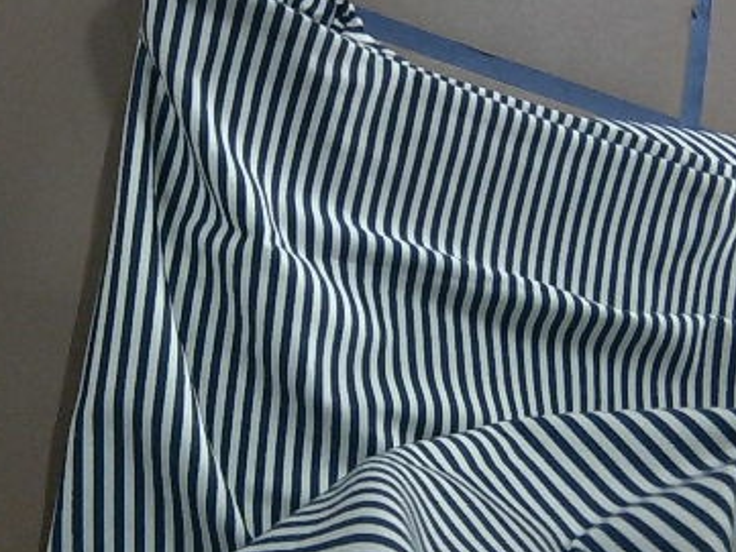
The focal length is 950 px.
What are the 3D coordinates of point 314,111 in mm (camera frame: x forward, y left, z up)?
(326, 18, 57)

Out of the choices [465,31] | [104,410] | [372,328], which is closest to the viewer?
[104,410]

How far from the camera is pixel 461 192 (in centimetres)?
34.0

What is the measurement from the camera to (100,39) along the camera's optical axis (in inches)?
12.69

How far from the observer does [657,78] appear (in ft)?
1.27

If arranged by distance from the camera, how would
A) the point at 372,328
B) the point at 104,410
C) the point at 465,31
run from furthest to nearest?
the point at 465,31 > the point at 372,328 > the point at 104,410

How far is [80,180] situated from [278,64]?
7.7 cm

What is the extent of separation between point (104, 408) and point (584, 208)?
0.608 ft

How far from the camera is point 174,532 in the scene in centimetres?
29.2

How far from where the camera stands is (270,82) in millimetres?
323

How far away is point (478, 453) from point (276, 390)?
67 millimetres

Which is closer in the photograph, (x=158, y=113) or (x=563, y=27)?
(x=158, y=113)

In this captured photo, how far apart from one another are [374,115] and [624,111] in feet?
0.37

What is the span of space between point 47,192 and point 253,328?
0.08 meters

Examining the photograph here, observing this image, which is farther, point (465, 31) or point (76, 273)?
point (465, 31)

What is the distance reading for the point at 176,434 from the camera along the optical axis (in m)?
0.29

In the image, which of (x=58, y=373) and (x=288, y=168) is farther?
(x=288, y=168)

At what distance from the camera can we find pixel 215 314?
306 millimetres

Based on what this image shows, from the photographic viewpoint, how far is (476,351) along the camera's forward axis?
334 mm

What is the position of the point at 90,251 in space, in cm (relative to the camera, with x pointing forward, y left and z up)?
(30.9, 9.1, 0.8)

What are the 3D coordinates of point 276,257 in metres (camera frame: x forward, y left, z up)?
(0.307, 0.030, 0.006)

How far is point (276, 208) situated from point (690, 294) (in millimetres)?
163

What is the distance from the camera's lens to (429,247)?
13.15 inches
